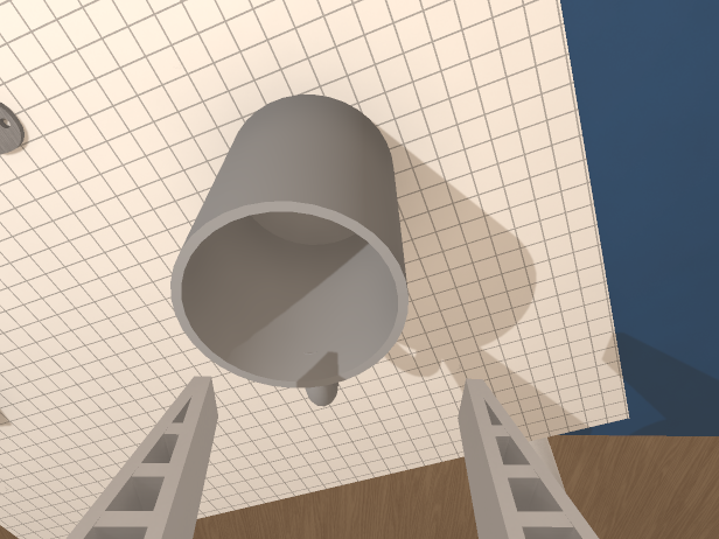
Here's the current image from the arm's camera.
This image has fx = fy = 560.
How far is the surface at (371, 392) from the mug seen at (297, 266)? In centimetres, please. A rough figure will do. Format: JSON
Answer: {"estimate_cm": 11}
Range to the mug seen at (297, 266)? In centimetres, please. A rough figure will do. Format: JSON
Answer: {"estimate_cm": 23}
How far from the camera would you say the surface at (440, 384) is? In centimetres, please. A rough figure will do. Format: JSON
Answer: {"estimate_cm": 30}
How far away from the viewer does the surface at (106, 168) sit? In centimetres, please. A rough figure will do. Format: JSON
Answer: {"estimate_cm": 23}
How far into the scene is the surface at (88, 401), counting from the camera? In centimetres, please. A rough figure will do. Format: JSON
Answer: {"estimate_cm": 31}
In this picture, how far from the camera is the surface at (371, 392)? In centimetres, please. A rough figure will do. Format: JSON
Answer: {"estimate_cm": 31}
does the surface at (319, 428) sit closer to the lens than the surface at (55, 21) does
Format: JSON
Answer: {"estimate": false}
